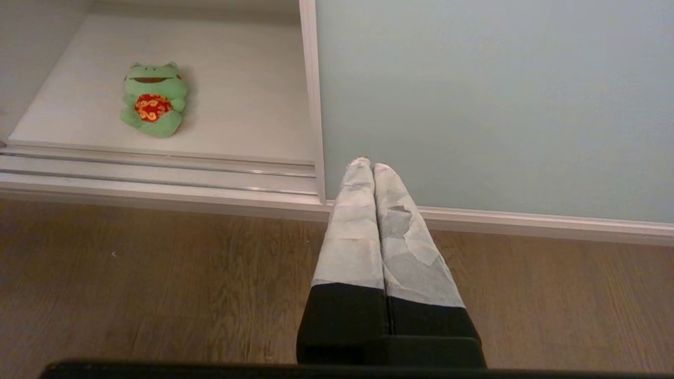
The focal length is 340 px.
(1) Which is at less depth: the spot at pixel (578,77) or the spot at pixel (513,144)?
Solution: the spot at pixel (578,77)
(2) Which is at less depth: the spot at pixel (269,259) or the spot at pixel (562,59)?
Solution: the spot at pixel (562,59)
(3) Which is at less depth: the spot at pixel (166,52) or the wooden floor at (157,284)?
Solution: the wooden floor at (157,284)
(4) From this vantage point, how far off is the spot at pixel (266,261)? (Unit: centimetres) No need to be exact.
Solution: approx. 70 cm
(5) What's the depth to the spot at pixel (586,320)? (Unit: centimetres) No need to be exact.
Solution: approx. 67 cm
